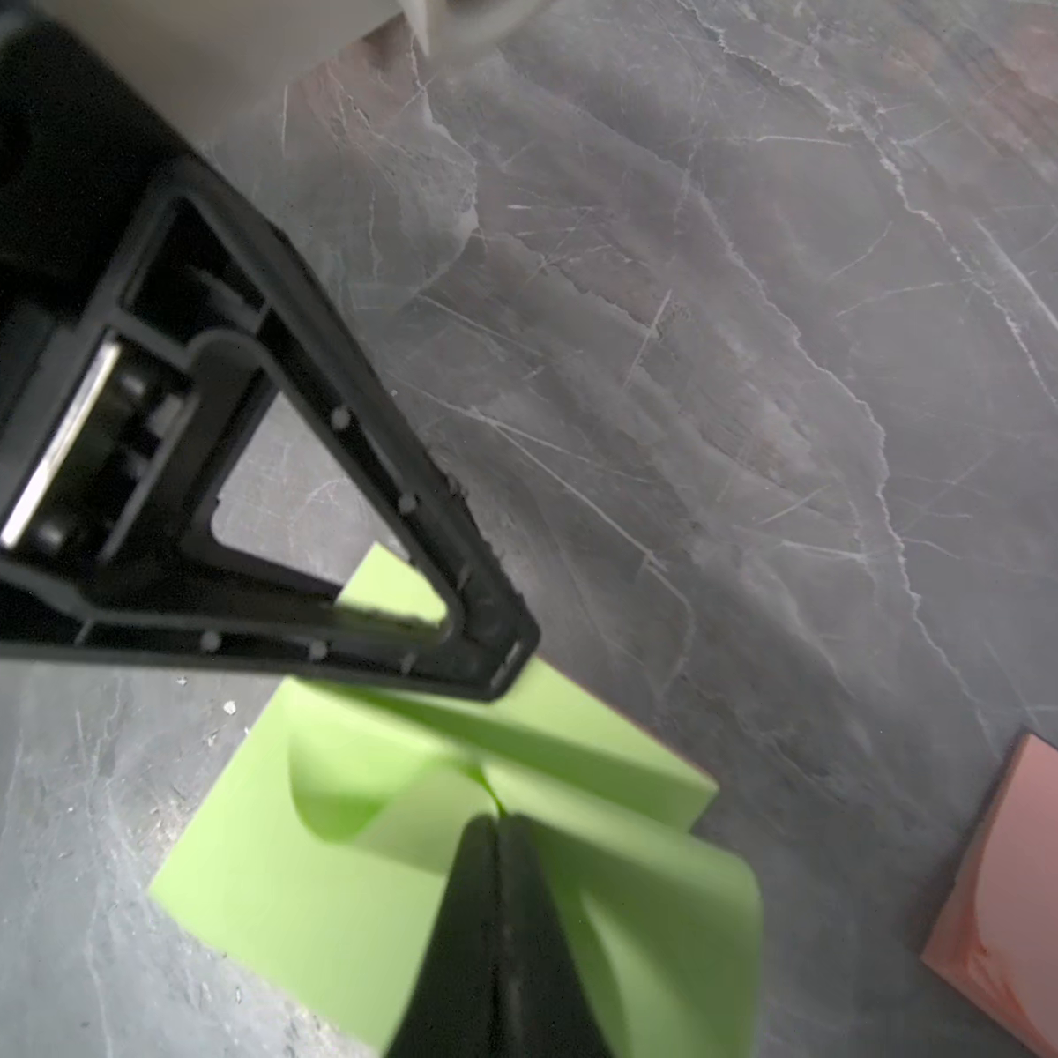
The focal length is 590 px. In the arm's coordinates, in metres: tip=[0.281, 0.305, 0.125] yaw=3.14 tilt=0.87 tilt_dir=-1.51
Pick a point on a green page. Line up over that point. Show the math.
Green page: at (519, 755)
Spot straight below the gripper: (505, 818)
Error right in the image ≈ 0.006 m
Error up in the image ≈ 0.014 m
Image right, in the arm's axes = (cos(yaw), sin(yaw)) = (cos(3.14), sin(3.14)) = (-1.000, 0.002)
Image up, in the arm's axes = (-sin(yaw), cos(yaw)) = (-0.002, -1.000)
Move = error right × image right + error up × image up = 0.006 × (-1.000, 0.002) + 0.014 × (-0.002, -1.000) = (-0.006, -0.014) m
New position = tip + move = (0.281, 0.305) + (-0.006, -0.014) = (0.275, 0.291) m
Length of the move = √((-0.006)² + (-0.014)²) = 0.015 m
Lined up before the move (within 0.02 m)? 0.015 < 0.02, so yes
